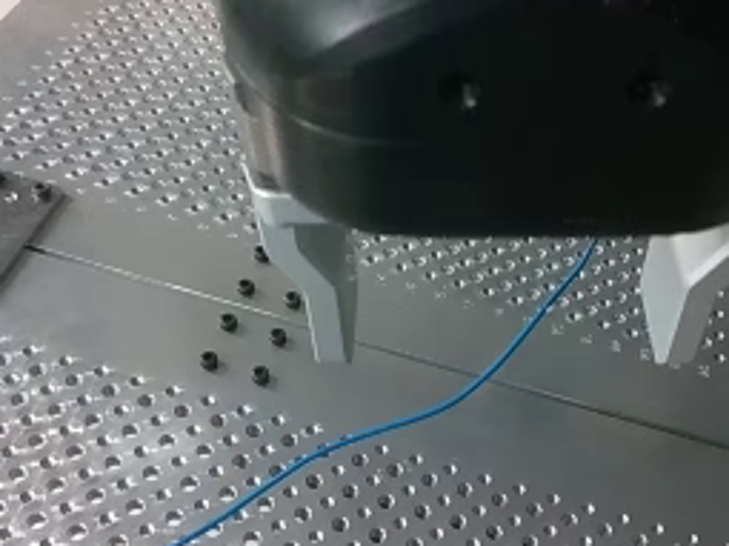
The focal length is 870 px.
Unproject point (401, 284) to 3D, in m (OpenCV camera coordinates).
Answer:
(0.024, 0.007, 0.564)

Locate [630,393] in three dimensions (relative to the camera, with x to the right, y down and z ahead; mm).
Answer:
(166, 75, 529)

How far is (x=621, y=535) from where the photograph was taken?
0.462 m

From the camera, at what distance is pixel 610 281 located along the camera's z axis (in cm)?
59.2

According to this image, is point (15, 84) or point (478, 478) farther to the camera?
point (15, 84)

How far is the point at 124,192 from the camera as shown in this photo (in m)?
0.584

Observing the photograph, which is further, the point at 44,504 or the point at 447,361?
the point at 447,361

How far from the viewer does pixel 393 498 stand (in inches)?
18.12

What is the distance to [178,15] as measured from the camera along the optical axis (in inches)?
28.57

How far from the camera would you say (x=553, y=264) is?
0.596 m

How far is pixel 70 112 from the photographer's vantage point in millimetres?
627

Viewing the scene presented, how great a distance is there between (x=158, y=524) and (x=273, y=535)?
0.056 meters

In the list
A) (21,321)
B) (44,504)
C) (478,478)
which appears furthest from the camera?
(21,321)

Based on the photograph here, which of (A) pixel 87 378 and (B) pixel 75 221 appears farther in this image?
(B) pixel 75 221

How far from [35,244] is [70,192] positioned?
48 millimetres

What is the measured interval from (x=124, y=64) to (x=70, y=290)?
22.2 cm

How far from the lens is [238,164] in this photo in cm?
61.9

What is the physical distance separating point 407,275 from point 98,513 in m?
0.237

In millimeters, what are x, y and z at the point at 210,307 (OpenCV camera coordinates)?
(-92, 21, 530)

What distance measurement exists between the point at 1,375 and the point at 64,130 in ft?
0.669

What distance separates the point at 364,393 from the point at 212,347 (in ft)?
0.301

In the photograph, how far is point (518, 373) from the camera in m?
0.528

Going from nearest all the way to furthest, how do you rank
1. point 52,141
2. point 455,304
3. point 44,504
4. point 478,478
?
point 44,504, point 478,478, point 455,304, point 52,141
